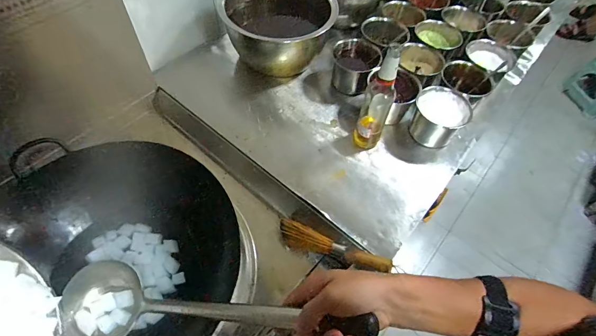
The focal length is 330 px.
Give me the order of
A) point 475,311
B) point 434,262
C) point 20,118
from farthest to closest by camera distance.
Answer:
point 434,262 > point 20,118 > point 475,311

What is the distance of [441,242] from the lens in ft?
4.514

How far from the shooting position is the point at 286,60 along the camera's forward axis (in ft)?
2.860

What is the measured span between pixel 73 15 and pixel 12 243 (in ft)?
1.363

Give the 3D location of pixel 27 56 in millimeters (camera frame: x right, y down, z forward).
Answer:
(-464, -191, 594)

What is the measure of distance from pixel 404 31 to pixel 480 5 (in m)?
0.281

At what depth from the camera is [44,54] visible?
616 mm

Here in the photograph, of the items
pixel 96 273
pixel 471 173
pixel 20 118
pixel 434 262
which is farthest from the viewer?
pixel 471 173

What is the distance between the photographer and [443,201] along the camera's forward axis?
145.7 cm

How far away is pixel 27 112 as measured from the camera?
2.030ft

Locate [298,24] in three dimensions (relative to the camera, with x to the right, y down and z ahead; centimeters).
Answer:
(0.4, -38.4, 90.3)

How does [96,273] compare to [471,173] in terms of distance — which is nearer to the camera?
[96,273]

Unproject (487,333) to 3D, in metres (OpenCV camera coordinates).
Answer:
(0.190, 0.165, 0.327)

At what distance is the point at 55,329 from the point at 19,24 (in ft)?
1.592

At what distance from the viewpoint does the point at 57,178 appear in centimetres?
64.1

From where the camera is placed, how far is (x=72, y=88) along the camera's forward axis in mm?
671

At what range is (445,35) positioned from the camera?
90.2cm

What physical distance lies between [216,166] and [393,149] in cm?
44.1

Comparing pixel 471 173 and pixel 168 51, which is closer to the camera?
pixel 168 51

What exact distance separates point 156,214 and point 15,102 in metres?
0.302

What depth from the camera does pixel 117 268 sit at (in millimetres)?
515

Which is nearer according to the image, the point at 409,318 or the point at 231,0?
the point at 409,318

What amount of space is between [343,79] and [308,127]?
17.3cm
